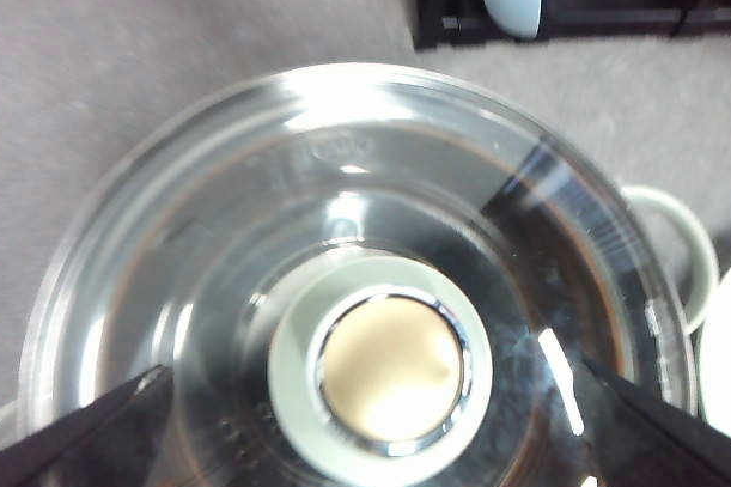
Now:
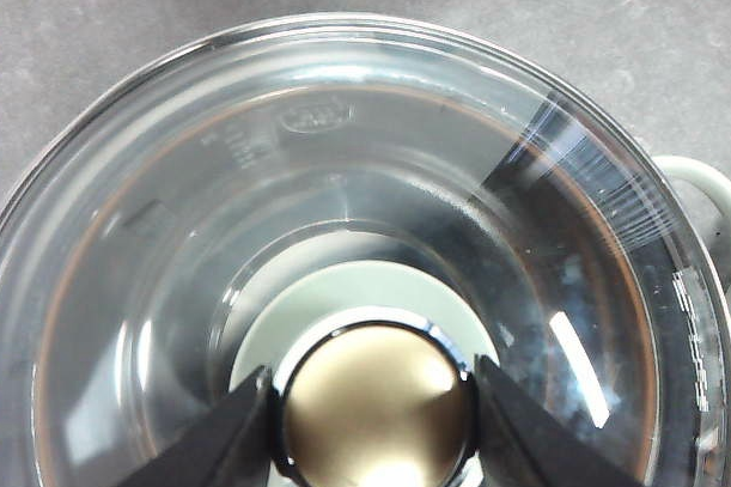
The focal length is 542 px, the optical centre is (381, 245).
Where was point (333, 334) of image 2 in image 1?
[359, 303]
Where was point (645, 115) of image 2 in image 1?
[625, 158]
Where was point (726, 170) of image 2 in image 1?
[698, 208]
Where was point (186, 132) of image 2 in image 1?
[237, 156]
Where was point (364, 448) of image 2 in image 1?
[384, 388]
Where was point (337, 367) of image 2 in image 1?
[365, 328]
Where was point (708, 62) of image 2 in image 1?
[682, 114]
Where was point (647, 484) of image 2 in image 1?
hidden
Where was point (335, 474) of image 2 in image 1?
[361, 407]
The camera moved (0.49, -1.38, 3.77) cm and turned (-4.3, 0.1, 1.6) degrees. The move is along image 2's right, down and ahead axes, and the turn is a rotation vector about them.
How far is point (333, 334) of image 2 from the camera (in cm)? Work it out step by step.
Same point in image 1: (359, 303)
Lens distortion: small
With the camera's turn undone = (359, 303) rotated by (4.3, -0.1, -1.6) degrees = (359, 263)
Disparity in y = 263 - 334 = -71 px
Pixels from centre = 263 - 245 = 18 px
Depth = (focal length * move down - pixels from centre * move ahead) / disparity = (542 * (-1.38) - 18 * 3.77) / (-71) = (-747.96 - 67.86) / (-71) = -815.82 / (-71) = 11.5 cm
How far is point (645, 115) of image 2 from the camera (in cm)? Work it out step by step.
Same point in image 1: (625, 158)
Lens distortion: small
With the camera's turn undone = (625, 158) rotated by (4.3, -0.1, -1.6) degrees = (625, 109)
Disparity in x = 625 - 645 = -20 px
Pixels from centre = 625 - 381 = 244 px
Depth = (focal length * move right - pixels from centre * move ahead) / disparity = (542 * 0.49 - 244 * 3.77) / (-20) = (265.58 - 919.88) / (-20) = -654.3 / (-20) = 32.7 cm
